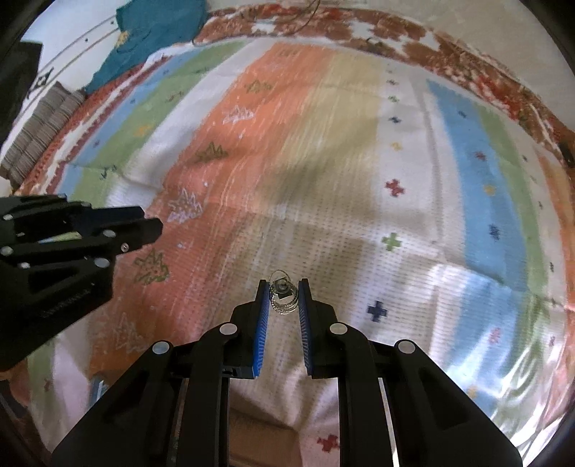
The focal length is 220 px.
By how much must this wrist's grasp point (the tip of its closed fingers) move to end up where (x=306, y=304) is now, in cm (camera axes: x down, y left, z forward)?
(-0.5, -0.7, -3.3)

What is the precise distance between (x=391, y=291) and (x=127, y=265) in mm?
237

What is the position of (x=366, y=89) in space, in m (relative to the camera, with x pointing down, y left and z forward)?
(-0.216, -0.117, 0.260)

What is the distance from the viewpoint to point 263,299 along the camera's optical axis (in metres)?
0.100

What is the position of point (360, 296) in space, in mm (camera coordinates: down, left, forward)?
(47, -55, 156)

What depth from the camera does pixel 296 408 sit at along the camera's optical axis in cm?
12.7

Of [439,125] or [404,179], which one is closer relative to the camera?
[404,179]

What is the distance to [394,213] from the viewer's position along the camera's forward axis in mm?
178

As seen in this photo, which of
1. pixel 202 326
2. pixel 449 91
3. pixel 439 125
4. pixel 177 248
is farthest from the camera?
pixel 449 91

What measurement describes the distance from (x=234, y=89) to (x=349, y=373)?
1.130 ft

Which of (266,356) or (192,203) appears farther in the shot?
(192,203)

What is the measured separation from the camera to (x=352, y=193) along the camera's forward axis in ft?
0.616

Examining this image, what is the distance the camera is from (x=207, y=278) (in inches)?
6.75

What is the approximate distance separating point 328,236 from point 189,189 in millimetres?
142

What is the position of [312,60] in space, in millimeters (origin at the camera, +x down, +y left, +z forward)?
(-310, -46, 299)

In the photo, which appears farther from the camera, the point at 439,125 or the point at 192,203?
the point at 439,125

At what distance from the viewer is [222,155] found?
21.9 centimetres

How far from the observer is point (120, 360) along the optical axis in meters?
0.134

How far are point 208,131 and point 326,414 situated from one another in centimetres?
30.8

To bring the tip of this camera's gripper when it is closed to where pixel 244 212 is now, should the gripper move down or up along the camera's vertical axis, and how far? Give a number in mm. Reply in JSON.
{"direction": "up", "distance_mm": 56}

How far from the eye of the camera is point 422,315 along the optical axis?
144mm

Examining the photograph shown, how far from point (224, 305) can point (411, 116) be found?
31.7 centimetres

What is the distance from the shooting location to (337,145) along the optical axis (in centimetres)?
21.3

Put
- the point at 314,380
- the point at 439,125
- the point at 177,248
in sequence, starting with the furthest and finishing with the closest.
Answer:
the point at 439,125 > the point at 177,248 > the point at 314,380

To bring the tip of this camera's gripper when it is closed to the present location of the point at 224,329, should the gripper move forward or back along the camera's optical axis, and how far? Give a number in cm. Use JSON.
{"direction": "back", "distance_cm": 5.4}

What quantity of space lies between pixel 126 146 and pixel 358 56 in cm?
44.6

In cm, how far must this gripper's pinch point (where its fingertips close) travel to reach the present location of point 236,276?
5.9
